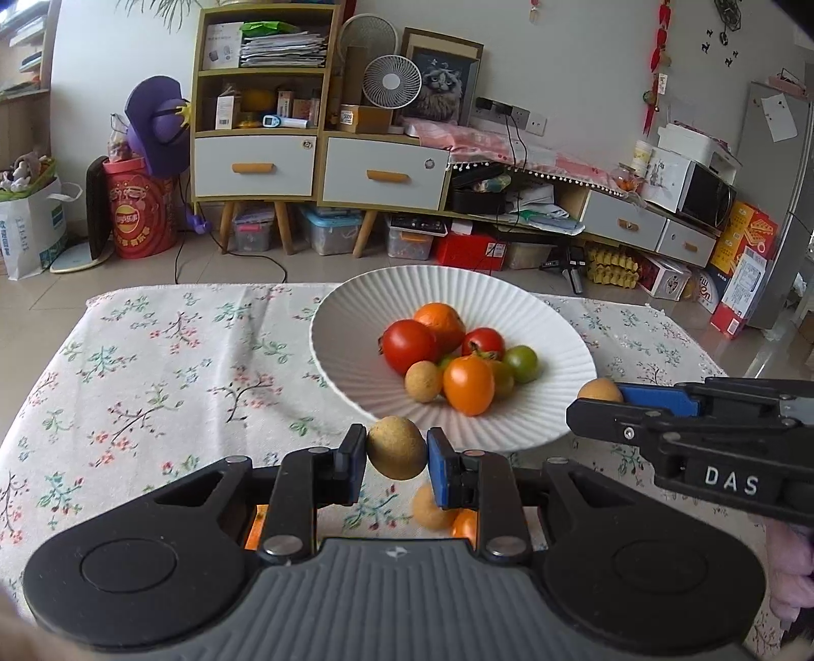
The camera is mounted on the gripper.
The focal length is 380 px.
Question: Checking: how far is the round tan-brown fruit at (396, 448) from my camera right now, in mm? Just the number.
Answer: 138

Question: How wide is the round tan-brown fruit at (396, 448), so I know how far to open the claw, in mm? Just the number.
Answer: 22

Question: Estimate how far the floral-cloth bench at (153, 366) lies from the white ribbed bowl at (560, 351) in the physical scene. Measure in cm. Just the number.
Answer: 32

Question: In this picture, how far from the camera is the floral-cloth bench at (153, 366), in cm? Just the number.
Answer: 25

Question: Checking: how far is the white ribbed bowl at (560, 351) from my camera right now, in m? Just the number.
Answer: 0.28

